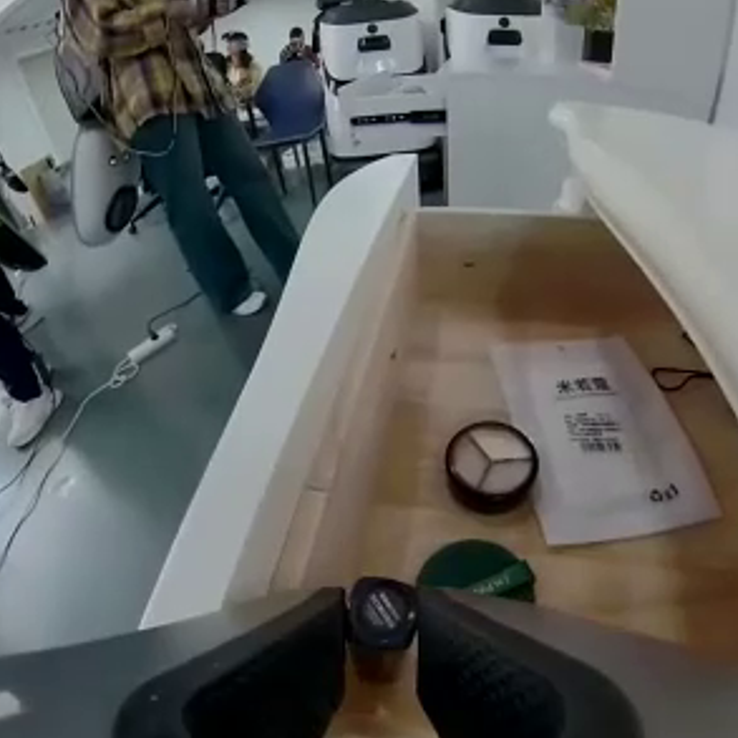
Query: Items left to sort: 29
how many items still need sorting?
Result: There are 29 items left to sort.
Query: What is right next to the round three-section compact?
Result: A white packet with black printed text is right beside it.
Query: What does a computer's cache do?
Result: It keeps frequently used data close at hand so it can be accessed faster.
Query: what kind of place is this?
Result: An indoor office or lab
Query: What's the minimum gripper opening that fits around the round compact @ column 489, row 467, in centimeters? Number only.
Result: 5
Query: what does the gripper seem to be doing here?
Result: It seems to be picking up or placing a small dark-capped item in the drawer.
